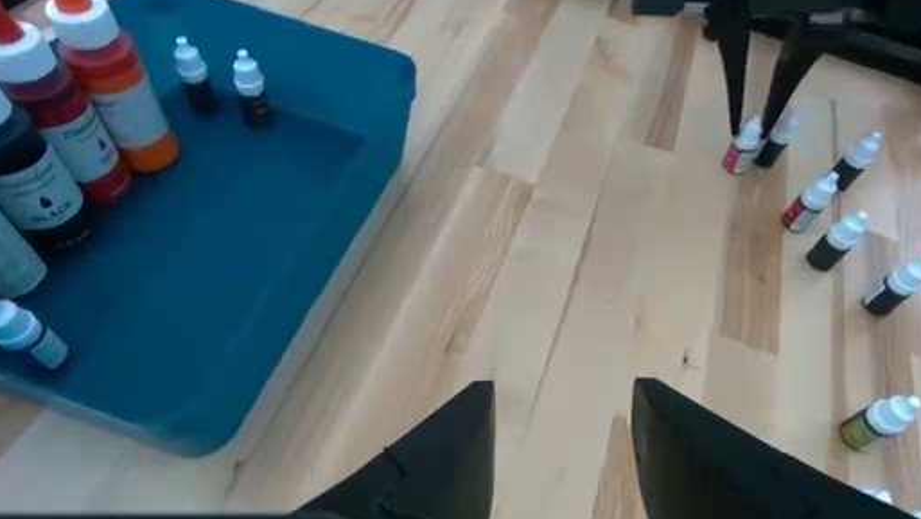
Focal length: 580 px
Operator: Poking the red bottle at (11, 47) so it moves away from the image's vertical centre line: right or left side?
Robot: Right
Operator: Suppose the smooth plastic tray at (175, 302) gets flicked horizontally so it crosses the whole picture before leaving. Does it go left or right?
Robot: Right
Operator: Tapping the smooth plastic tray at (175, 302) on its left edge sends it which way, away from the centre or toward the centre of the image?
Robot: Toward the centre
